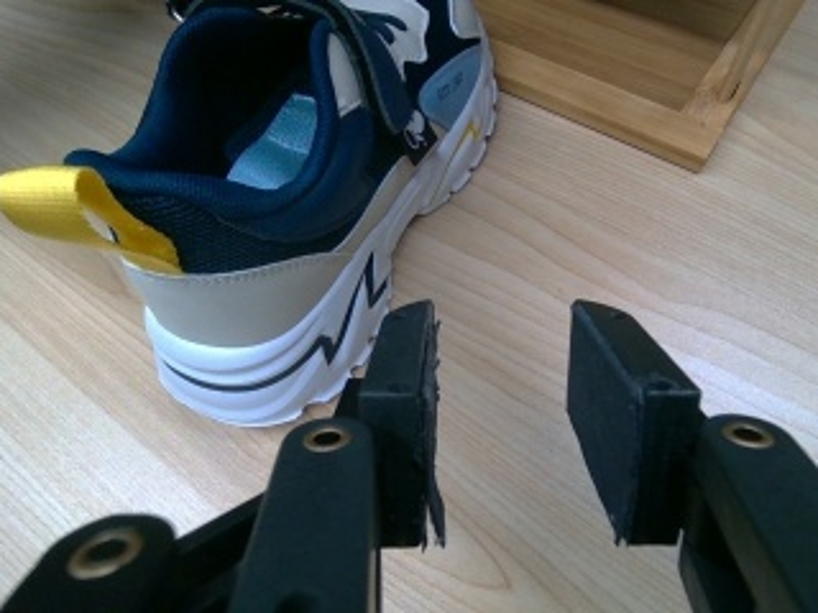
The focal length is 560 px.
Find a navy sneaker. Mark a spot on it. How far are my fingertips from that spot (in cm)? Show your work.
Where the fingertips would meet: pixel (500, 338), depth ≈ 11.2 cm
Navy sneaker: pixel (377, 83), depth ≈ 17.0 cm
Ahead = object depth − fingertip depth = 17.0 − 11.2 = 5.8 cm
Right of the fingertips ≈ -3.3 cm
Down from the fingertips ≈ -7.5 cm
Total distance = √(ahead² + right² + down²) = √(5.8² + (-3.3)² + (-7.5)²) = 10.0 cm
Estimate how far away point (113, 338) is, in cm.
22.8
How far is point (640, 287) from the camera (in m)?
0.22
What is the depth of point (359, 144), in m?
0.17
